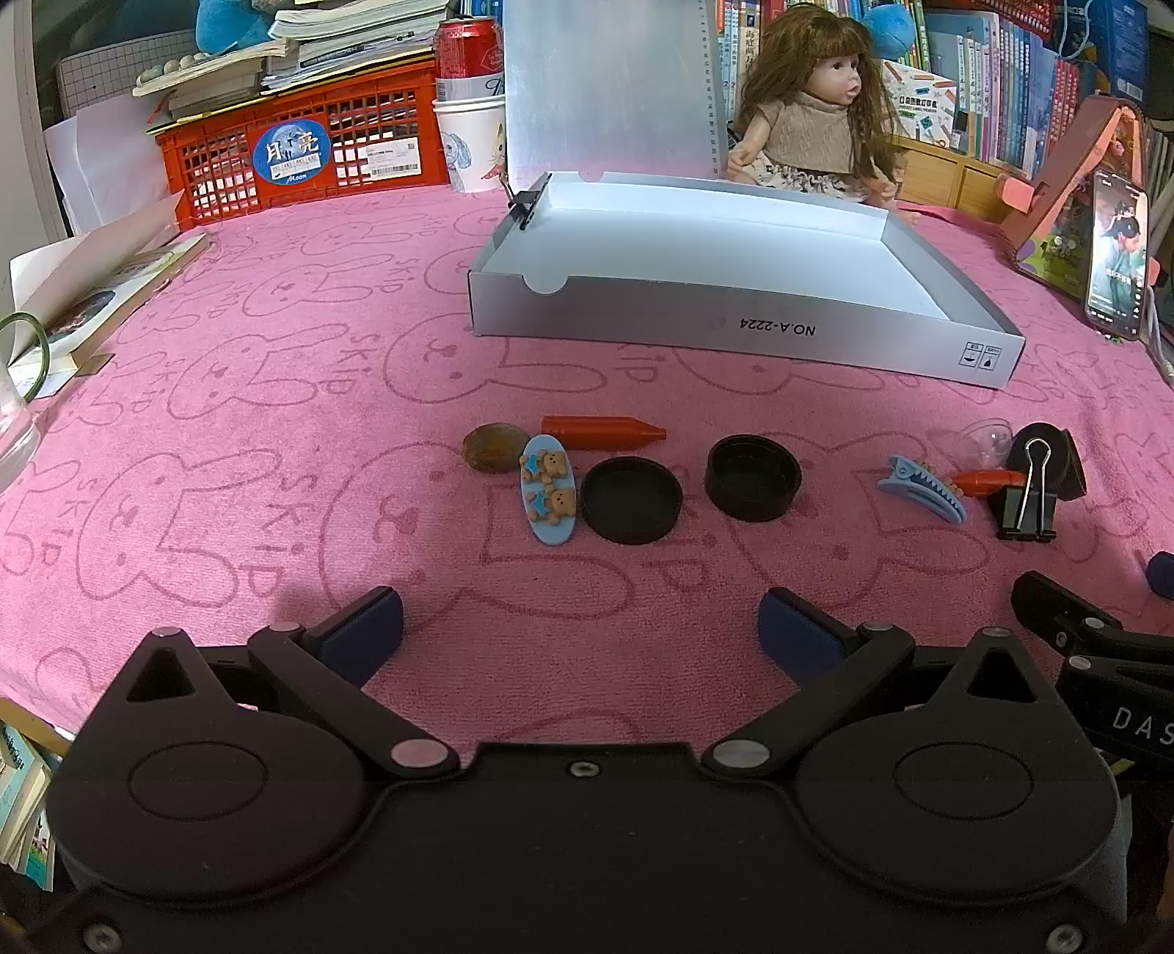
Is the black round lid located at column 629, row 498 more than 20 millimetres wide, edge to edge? yes
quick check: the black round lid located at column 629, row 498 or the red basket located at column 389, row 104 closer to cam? the black round lid
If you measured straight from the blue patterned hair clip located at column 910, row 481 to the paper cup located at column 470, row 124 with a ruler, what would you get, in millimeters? about 477 millimetres
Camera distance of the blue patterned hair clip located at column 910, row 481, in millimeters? about 181 millimetres
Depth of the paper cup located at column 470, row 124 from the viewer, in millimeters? about 441 millimetres
